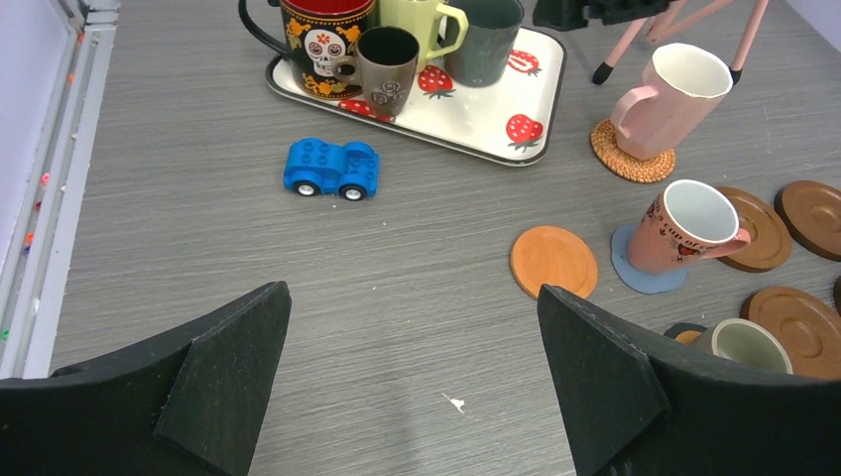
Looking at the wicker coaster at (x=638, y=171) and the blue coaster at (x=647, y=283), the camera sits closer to the blue coaster.
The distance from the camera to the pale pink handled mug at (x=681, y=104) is 42.8 centimetres.
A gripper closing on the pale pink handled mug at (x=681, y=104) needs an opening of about 7.7 centimetres.
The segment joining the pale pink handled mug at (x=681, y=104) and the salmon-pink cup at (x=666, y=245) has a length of 15.2 centimetres.
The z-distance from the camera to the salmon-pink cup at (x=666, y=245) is 38.9 centimetres.
